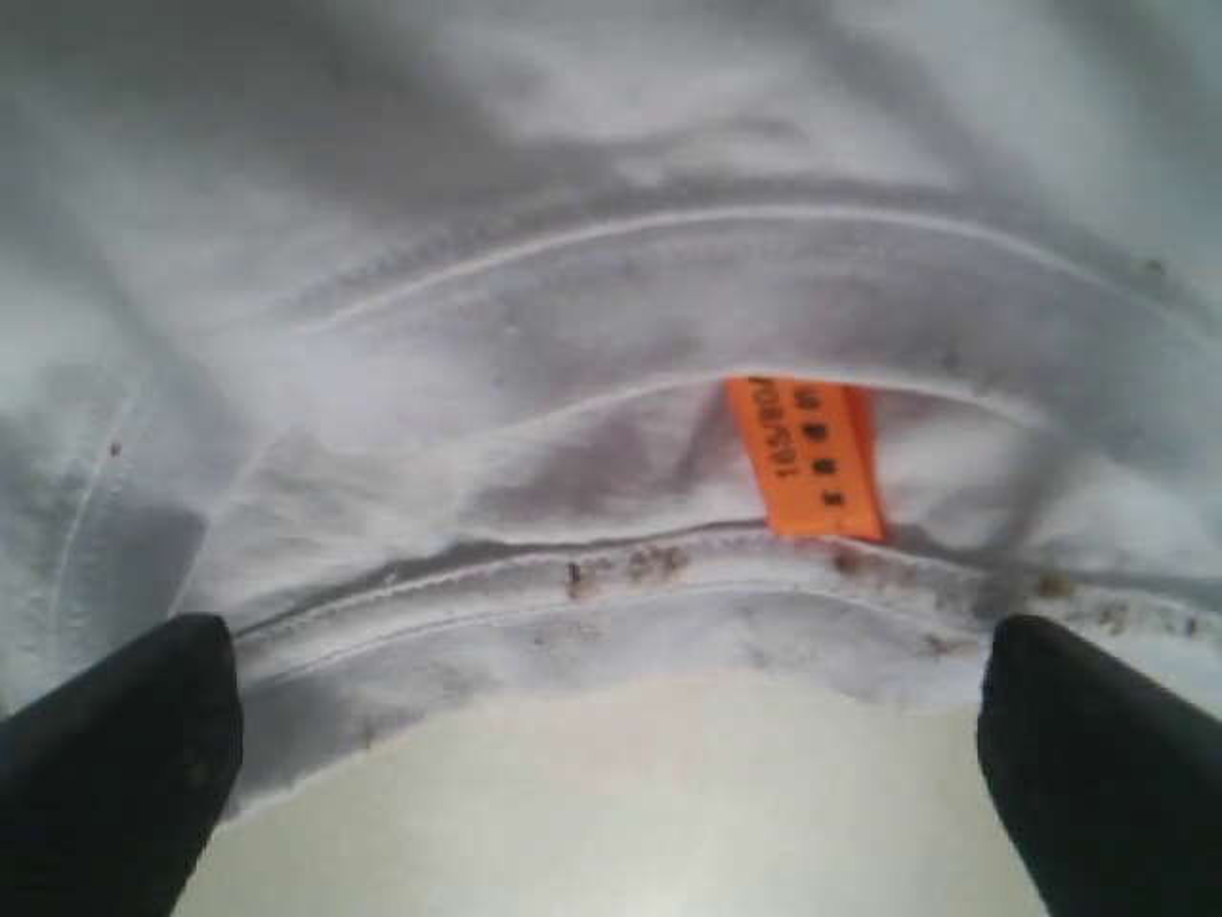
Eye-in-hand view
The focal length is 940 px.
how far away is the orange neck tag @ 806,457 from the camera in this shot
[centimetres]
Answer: About 11.9 centimetres.
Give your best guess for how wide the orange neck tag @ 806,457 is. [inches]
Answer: It measures about 0.6 inches.
